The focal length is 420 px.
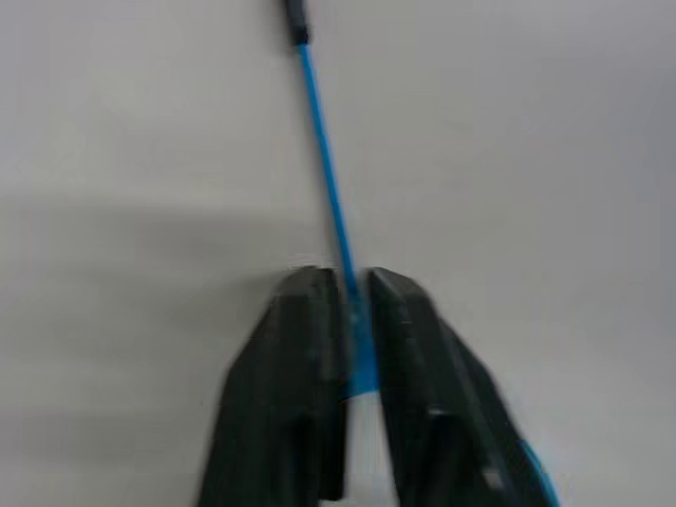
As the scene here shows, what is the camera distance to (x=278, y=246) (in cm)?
9.7

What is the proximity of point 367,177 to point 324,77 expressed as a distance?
0.025 metres

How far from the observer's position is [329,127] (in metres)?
0.098

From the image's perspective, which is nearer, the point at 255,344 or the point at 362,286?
the point at 255,344

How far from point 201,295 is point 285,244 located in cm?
2.2

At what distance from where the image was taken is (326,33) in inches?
3.78

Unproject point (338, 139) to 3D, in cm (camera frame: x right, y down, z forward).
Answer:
(0.1, -2.7, 9.8)

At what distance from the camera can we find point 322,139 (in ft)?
0.316

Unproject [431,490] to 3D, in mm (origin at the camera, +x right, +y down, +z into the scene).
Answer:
(15, 37, 64)

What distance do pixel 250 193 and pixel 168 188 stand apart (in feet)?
0.060

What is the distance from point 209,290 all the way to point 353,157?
0.150 feet

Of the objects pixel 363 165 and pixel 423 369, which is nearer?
pixel 423 369

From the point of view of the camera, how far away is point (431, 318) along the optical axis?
2.81 inches

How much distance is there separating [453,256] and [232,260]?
5.3cm

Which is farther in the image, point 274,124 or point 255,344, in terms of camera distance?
point 274,124

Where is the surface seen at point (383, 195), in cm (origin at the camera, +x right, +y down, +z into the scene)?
(1.2, -1.4, 10.0)

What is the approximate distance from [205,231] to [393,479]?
6.4 centimetres

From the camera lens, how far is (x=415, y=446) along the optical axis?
63mm

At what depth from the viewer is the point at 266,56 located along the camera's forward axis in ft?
0.311

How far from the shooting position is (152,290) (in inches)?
3.65

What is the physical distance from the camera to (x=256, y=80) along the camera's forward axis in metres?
0.095
